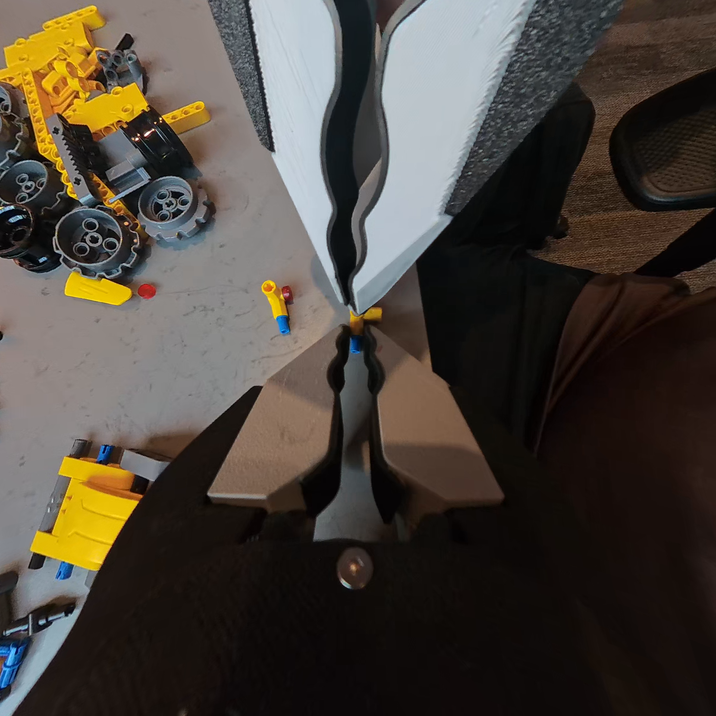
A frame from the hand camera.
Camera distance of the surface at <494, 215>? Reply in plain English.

About 61.5 centimetres from the camera.

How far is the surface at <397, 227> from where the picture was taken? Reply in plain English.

Somewhere near 9.1 centimetres.

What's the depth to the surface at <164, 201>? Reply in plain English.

Around 16.7 centimetres.

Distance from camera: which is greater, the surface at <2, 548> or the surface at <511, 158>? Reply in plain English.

The surface at <511, 158>, I'd say.

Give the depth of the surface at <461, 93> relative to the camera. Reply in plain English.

About 6.3 centimetres from the camera.

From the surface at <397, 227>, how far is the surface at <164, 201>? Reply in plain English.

Looks like 15.0 centimetres.

